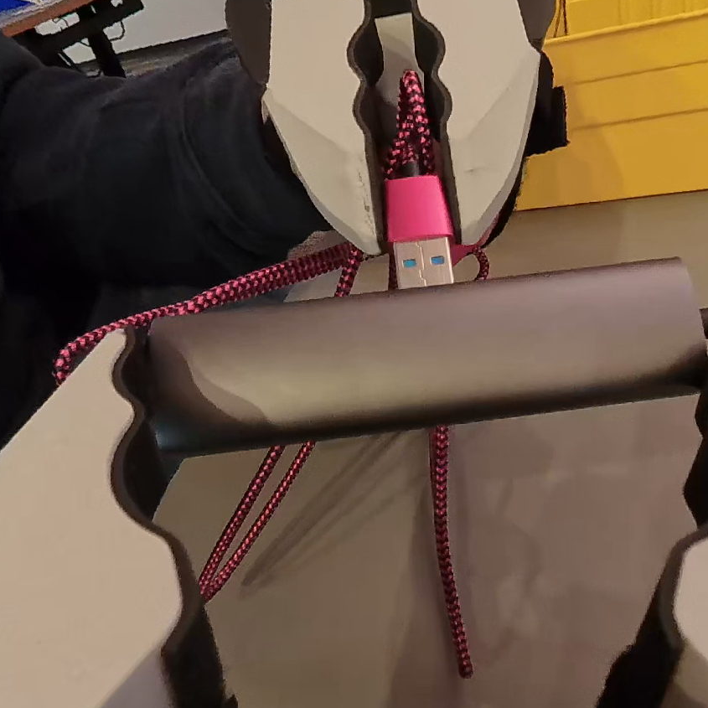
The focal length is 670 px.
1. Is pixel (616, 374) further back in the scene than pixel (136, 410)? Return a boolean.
true
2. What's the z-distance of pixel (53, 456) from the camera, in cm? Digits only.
9.8
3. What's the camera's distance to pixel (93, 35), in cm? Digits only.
300.8
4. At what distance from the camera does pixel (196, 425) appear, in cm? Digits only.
13.4
